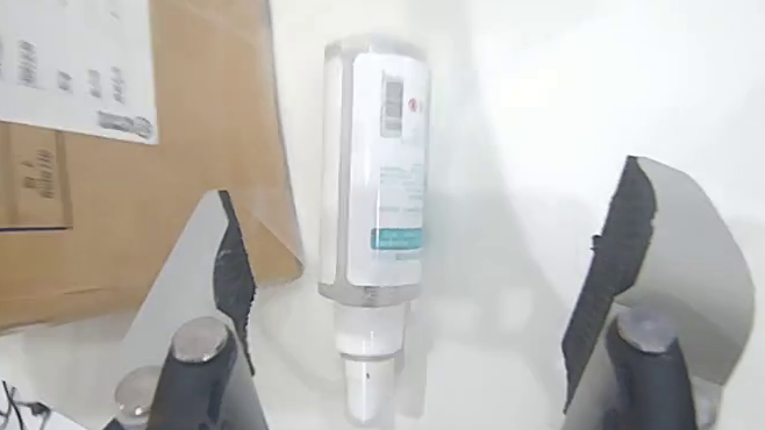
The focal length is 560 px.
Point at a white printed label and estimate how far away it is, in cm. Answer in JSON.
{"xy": [391, 88], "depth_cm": 21.0}
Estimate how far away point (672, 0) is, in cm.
18.3
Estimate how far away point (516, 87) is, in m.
0.208
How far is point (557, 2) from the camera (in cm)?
20.1
